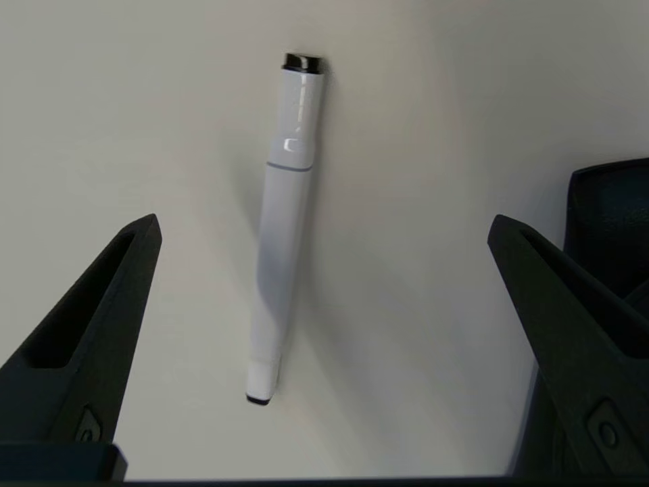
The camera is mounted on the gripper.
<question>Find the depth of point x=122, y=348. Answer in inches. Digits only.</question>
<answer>3.5</answer>
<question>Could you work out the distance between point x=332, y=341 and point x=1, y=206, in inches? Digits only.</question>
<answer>7.3</answer>
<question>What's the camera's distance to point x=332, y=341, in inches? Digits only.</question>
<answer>8.3</answer>
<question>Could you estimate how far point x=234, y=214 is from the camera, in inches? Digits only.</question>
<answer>7.5</answer>
